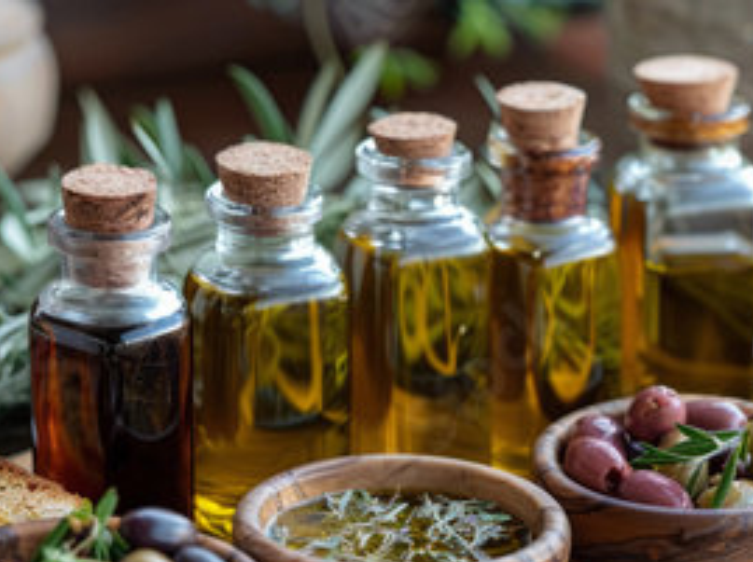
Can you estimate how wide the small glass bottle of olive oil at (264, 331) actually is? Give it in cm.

Close to 5.7 centimetres.

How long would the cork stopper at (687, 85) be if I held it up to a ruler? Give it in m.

I'd say 0.039 metres.

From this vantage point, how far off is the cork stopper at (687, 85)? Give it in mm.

It's roughly 1063 millimetres from the lens.

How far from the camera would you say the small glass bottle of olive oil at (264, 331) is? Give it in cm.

The depth is 99.2 centimetres.

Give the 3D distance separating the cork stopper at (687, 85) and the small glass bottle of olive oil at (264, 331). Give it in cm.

Estimated: 19.9 centimetres.

